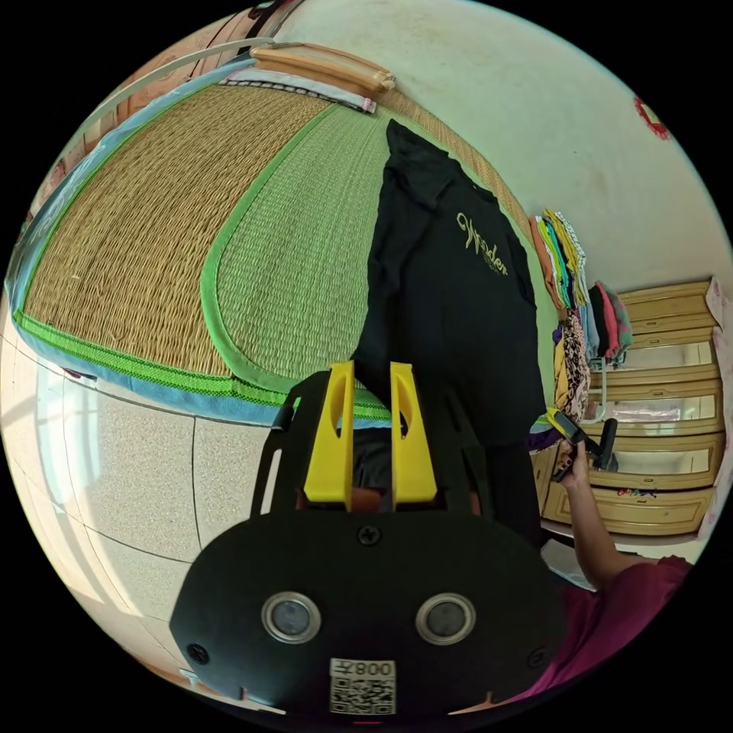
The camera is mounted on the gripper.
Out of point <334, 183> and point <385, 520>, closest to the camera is point <385, 520>.
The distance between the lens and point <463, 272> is 40.1 centimetres.
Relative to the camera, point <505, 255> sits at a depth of 55.9 centimetres.
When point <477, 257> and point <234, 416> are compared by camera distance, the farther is point <477, 257>.
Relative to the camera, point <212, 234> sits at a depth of 18.3 centimetres.
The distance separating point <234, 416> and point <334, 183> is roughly 38.1 centimetres.
